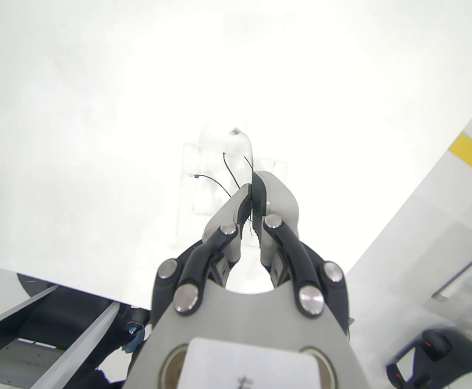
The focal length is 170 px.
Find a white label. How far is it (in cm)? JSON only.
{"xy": [250, 363], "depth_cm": 4.3}
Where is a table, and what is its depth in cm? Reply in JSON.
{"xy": [110, 109], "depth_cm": 16.3}
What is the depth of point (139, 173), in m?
0.18
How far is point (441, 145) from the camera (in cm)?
18.8
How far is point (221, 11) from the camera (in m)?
0.14
